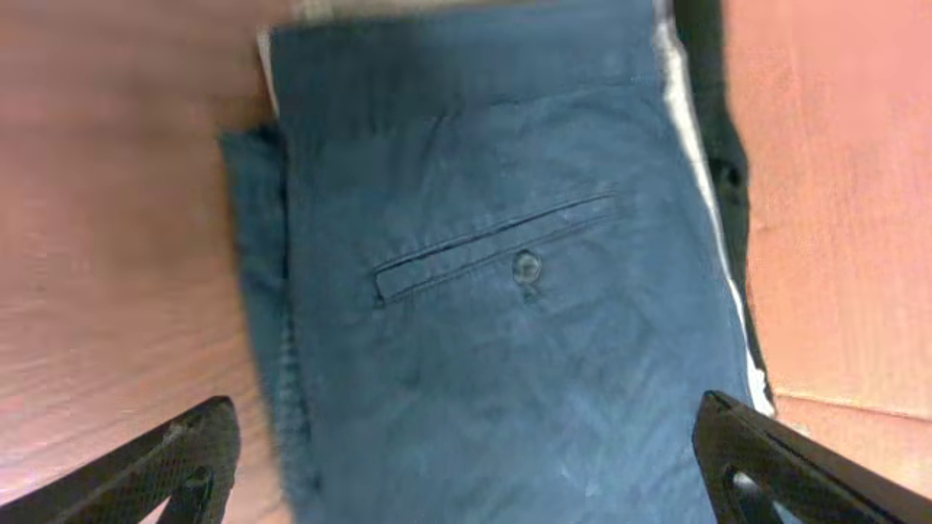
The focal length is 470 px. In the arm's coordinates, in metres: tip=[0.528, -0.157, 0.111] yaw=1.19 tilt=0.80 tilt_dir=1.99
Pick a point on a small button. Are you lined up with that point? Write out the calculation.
Small button: pixel (527, 268)
Where the gripper would land if lowered vertically: (298, 374)
Error right in the picture ≈ 0.099 m
Error up in the picture ≈ 0.045 m
Picture right, in the arm's axes = (cos(yaw), sin(yaw)) = (cos(1.19), sin(1.19)) = (0.372, 0.928)
Picture up, in the arm's axes = (-sin(yaw), cos(yaw)) = (-0.928, 0.372)
Move = error right × picture right + error up × picture up = 0.099 × (0.372, 0.928) + 0.045 × (-0.928, 0.372) = (-0.005, 0.109) m
New position = tip + move = (0.528, -0.157) + (-0.005, 0.109) = (0.523, -0.048) m
Length of the move = √((-0.005)² + 0.109²) = 0.109 m
Lined up (within 0.02 m)? 0.109 ≥ 0.02, so no
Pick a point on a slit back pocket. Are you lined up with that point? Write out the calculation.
Slit back pocket: pixel (488, 243)
Where the gripper would land if lowered vertically: (298, 374)
Error right in the picture ≈ 0.077 m
Error up in the picture ≈ 0.056 m
Picture right, in the arm's axes = (cos(yaw), sin(yaw)) = (cos(1.19), sin(1.19)) = (0.372, 0.928)
Picture up, in the arm's axes = (-sin(yaw), cos(yaw)) = (-0.928, 0.372)
Move = error right × picture right + error up × picture up = 0.077 × (0.372, 0.928) + 0.056 × (-0.928, 0.372) = (-0.023, 0.092) m
New position = tip + move = (0.528, -0.157) + (-0.023, 0.092) = (0.505, -0.065) m
Length of the move = √((-0.023)² + 0.092²) = 0.095 m
Lined up (within 0.02 m)? 0.095 ≥ 0.02, so no
